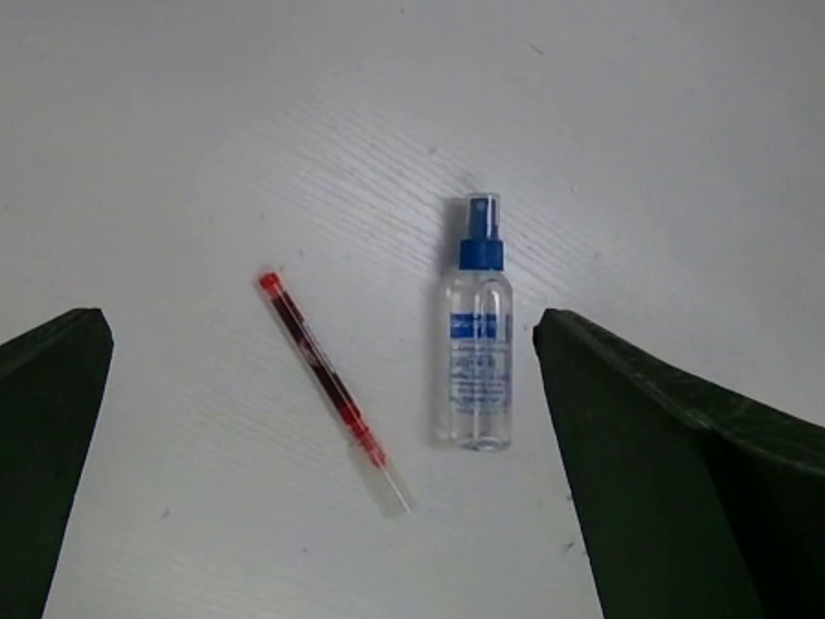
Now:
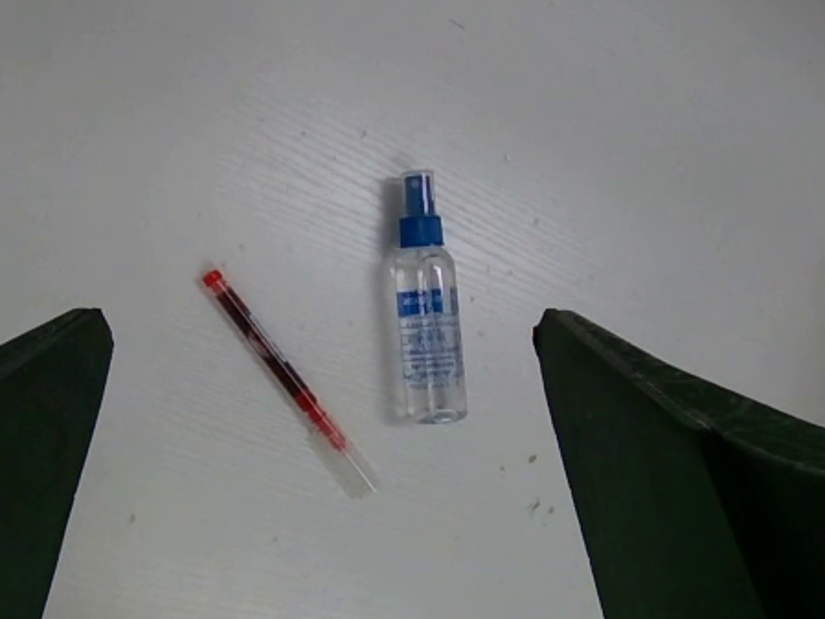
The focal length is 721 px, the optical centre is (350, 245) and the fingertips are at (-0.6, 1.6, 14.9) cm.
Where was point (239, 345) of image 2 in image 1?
[289, 351]
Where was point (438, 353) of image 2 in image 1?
[487, 379]
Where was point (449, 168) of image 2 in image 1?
[515, 193]
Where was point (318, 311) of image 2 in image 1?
[371, 325]
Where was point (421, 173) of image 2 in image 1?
[487, 196]
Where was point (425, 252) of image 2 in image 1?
[483, 276]
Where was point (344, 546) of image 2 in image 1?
[373, 564]
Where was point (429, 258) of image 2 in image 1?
[487, 282]
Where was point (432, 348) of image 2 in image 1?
[482, 373]
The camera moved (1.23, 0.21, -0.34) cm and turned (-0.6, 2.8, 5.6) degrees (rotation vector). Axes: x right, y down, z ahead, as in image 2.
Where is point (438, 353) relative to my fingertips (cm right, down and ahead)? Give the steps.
In image 1: (487, 379)
Lens distortion: small
Corrected for the turn = (487, 379) rotated by (0.6, -2.8, -5.6) degrees = (463, 358)
Shift in x = 463 − 438 = 25 px
Pixels from centre = 463 − 350 = 113 px
Depth = (focal length × move right − pixels from centre × move ahead) ÷ shift = (721 × 1.23 − 113 × (-0.34)) ÷ 25 = (886.83 − (-38.42)) ÷ 25 = 925.25 ÷ 25 = 37.0 cm
Right of the camera = (x − centre x) × depth ÷ focal length = (438 − 350) × 37.0 ÷ 721 = 4.5 cm
Down from the camera = (y − centre y) × depth ÷ focal length = (353 − 245) × 37.0 ÷ 721 = 5.5 cm
From the fingertips = (right, down, depth) − fingertips = (4.5, 5.5, 37.0) − (-0.6, 1.6, 14.9) = (5.1, 3.9, 22.1) cm
If I closed now, would that point be between the fingertips? no
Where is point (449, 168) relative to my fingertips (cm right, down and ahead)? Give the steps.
In image 1: (515, 193)
Lens distortion: small
Corrected for the turn = (515, 193) rotated by (0.6, -2.8, -5.6) degrees = (472, 172)
Shift in x = 472 − 449 = 23 px
Pixels from centre = 472 − 350 = 122 px
Depth = (focal length × move right − pixels from centre × move ahead) ÷ shift = (721 × 1.23 − 122 × (-0.34)) ÷ 23 = (886.83 − (-41.48)) ÷ 23 = 928.31 ÷ 23 = 40.4 cm
Right of the camera = (x − centre x) × depth ÷ focal length = (449 − 350) × 40.4 ÷ 721 = 5.5 cm
Down from the camera = (y − centre y) × depth ÷ focal length = (168 − 245) × 40.4 ÷ 721 = -4.3 cm
From the fingertips = (right, down, depth) − fingertips = (5.5, -4.3, 40.4) − (-0.6, 1.6, 14.9) = (6.1, -5.9, 25.5) cm
If I closed now, would that point be between the fingertips? no
